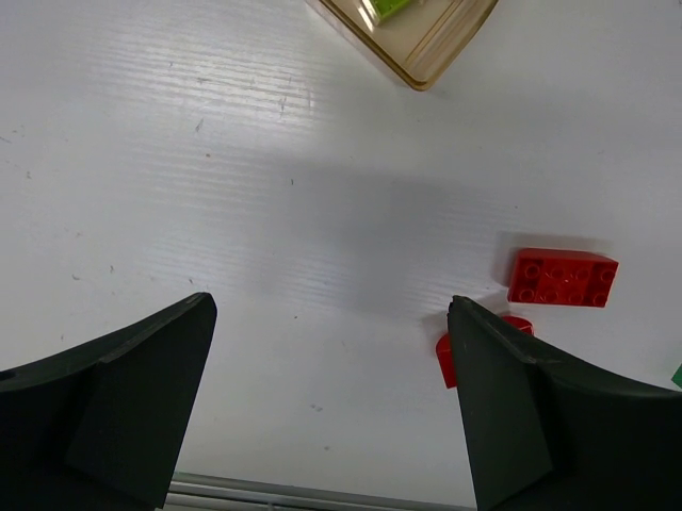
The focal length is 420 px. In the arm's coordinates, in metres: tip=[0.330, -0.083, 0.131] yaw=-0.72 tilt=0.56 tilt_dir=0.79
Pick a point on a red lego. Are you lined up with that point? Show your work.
Red lego: pixel (552, 277)
Going straight down, the gripper lands at: (325, 225)
Offset right in the picture: about 0.140 m
Offset up in the picture: about -0.028 m
Picture right, in the arm's axes = (cos(yaw), sin(yaw)) = (cos(-0.72), sin(-0.72)) = (0.752, -0.659)
Picture up, in the arm's axes = (-sin(yaw), cos(yaw)) = (0.659, 0.752)
Move = offset right * picture right + offset up * picture up = 0.140 * (0.752, -0.659) + (-0.028) * (0.659, 0.752) = (0.087, -0.113) m
Target = tip + move = (0.330, -0.083) + (0.087, -0.113) = (0.417, -0.196) m
Length of the move = sqrt(0.087^2 + (-0.113)^2) = 0.143 m
Lined up (within 0.02 m)? 0.143 >= 0.02, so no
